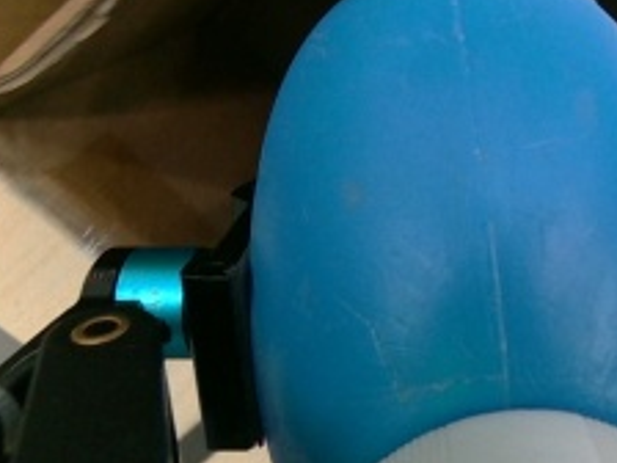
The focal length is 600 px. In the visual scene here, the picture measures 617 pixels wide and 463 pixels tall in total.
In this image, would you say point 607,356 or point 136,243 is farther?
point 136,243

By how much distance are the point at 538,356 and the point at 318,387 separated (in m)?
0.03

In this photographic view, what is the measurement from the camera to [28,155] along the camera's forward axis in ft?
0.35

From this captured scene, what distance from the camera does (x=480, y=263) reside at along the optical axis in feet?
0.22

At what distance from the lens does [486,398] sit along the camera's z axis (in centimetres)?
6.3

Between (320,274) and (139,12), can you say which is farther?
(139,12)

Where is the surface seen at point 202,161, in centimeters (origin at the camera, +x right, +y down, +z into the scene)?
(-2.5, -1.7, 15.1)

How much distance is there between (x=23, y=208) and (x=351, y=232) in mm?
286

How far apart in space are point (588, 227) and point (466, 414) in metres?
0.03

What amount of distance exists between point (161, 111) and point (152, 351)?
0.09 meters

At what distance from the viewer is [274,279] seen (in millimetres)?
77

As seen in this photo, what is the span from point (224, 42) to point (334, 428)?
0.642 feet

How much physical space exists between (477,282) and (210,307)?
1.38 inches

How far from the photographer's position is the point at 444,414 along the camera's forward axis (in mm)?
64

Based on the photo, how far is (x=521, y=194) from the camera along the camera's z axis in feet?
0.22

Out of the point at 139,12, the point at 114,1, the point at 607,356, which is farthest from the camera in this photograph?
the point at 139,12

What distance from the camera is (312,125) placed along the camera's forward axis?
0.251 ft

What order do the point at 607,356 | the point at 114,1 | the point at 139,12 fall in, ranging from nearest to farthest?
the point at 607,356 < the point at 114,1 < the point at 139,12

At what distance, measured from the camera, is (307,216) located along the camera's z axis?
0.07 meters

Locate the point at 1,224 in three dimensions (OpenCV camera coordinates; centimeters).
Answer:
(-15.0, -0.4, 32.5)

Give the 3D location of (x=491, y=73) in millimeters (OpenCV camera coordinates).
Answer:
(22, -19, 70)

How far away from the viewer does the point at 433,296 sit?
66 mm
